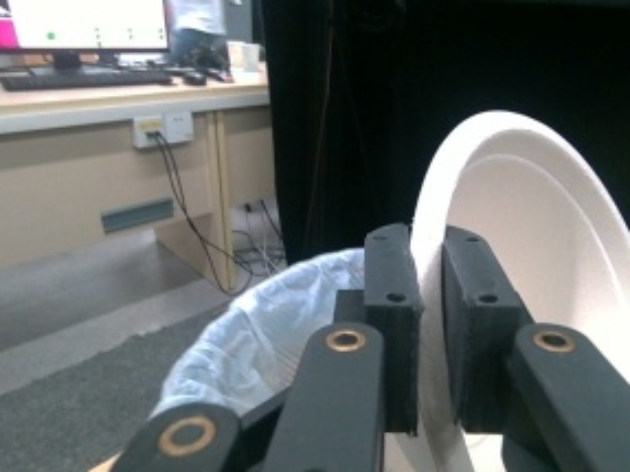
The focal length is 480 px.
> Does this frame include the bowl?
Yep
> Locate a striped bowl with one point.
I don't see the striped bowl anywhere in the frame.
